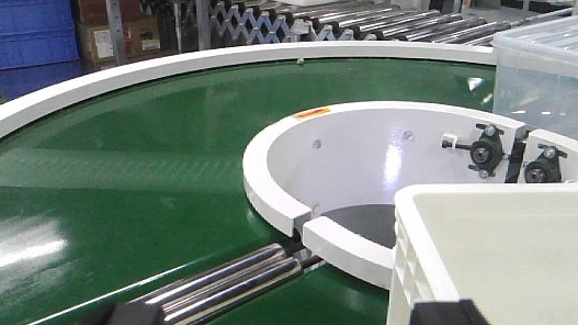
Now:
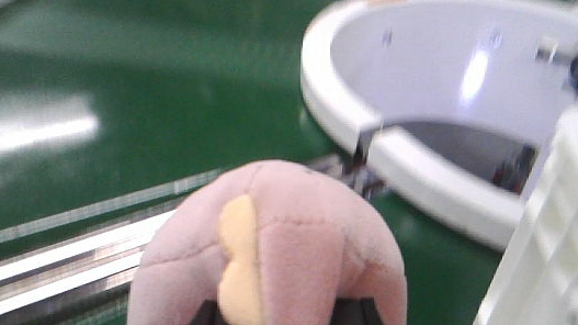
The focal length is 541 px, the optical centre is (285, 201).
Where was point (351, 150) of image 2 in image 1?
[290, 237]
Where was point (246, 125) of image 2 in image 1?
[200, 227]
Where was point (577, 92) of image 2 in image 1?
[480, 169]
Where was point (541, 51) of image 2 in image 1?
[445, 141]
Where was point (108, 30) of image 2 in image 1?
[76, 160]
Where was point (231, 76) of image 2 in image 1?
[186, 188]
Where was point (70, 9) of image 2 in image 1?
[42, 146]
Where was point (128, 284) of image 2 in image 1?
out of view
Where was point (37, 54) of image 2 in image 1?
[16, 187]
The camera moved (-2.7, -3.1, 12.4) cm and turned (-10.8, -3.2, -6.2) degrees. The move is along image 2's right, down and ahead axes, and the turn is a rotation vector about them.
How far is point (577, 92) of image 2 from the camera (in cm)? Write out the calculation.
Match in image 1: (480, 169)
Lens distortion: small
Without the rotation = (480, 169) rotated by (10.8, 3.2, 6.2) degrees = (529, 87)
Shift in x = 529 - 577 = -48 px
Pixels from centre = 529 - 285 = 244 px
Depth = (focal length * move right - pixels from centre * move ahead) / shift = (541 * (-2.7) - 244 * 12.4) / (-48) = (-1460.7 - 3025.6) / (-48) = -4486.3 / (-48) = 93.5 cm
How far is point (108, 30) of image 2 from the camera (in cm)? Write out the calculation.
Match in image 1: (76, 160)
Lens distortion: small
Without the rotation = (76, 160) rotated by (10.8, 3.2, 6.2) degrees = (114, 35)
Shift in x = 114 - 108 = 6 px, too small to triangulate
Estimated depth ≈ 86.2 cm
